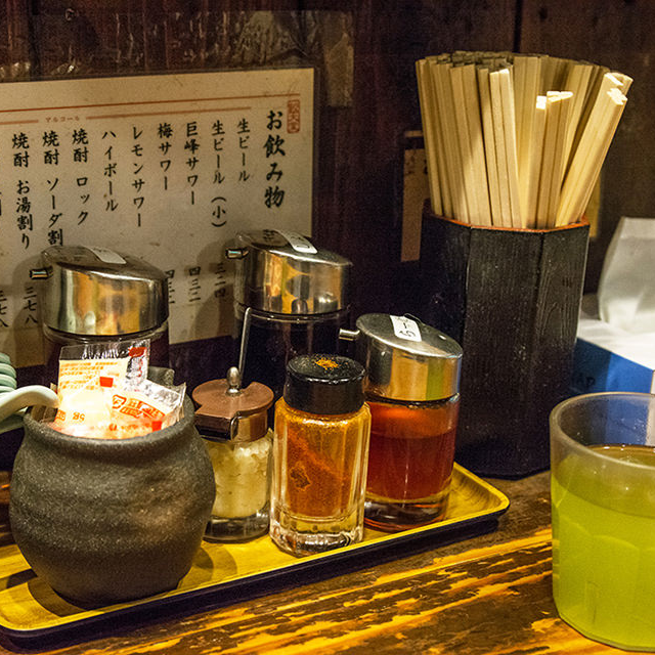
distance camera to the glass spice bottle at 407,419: 75cm
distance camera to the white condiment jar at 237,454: 74cm
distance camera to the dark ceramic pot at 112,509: 66cm
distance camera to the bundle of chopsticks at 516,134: 77cm
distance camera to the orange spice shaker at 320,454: 72cm
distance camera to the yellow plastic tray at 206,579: 71cm
